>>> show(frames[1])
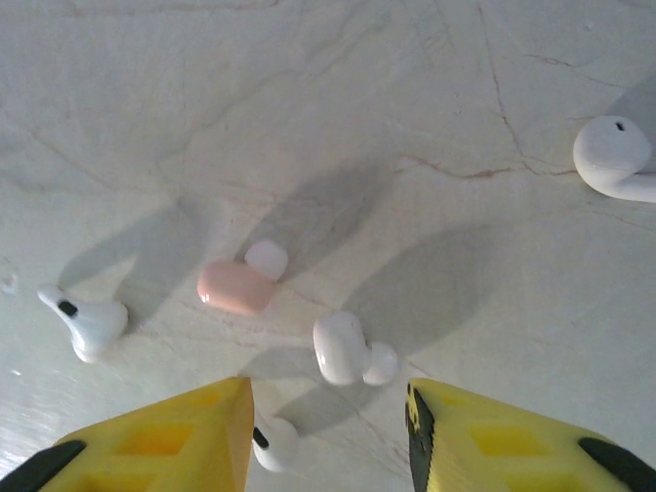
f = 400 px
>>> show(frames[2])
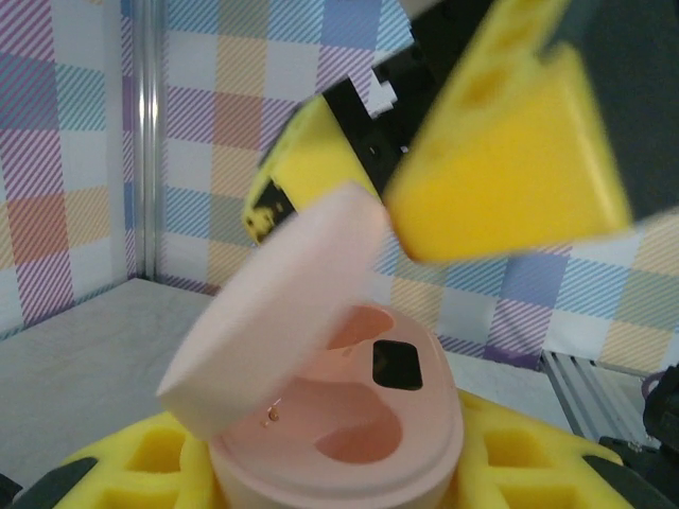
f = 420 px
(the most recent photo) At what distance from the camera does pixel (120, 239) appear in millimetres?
748 millimeters
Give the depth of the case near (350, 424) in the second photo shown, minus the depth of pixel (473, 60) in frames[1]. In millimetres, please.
-39 millimeters
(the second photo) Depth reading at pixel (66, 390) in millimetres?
451 millimeters
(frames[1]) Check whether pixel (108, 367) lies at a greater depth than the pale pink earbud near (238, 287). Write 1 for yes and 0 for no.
1
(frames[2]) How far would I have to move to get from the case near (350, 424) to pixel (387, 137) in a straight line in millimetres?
136 millimeters
